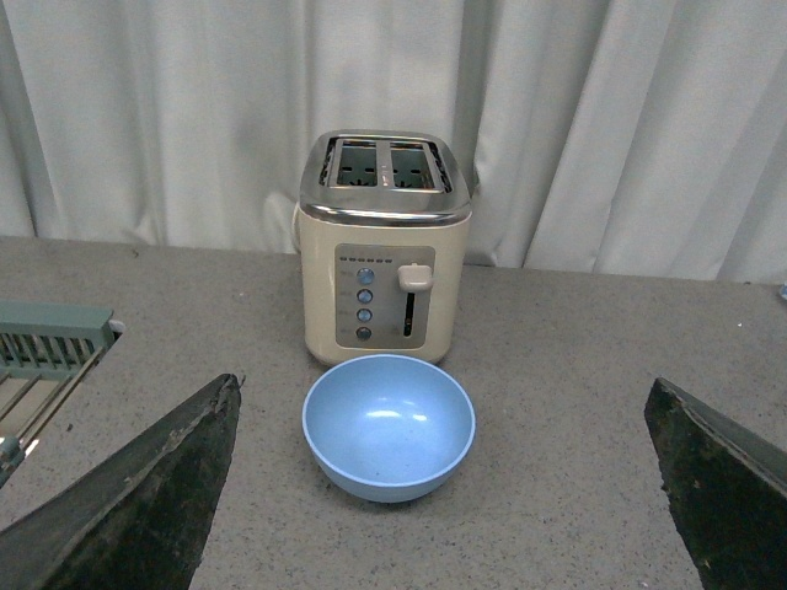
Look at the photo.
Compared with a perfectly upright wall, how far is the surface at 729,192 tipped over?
1 deg
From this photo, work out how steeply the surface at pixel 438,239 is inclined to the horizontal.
84 deg
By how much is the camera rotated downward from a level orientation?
32 deg
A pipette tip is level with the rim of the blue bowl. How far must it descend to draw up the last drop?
5.7 cm
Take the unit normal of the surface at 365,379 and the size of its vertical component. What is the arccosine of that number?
74 deg
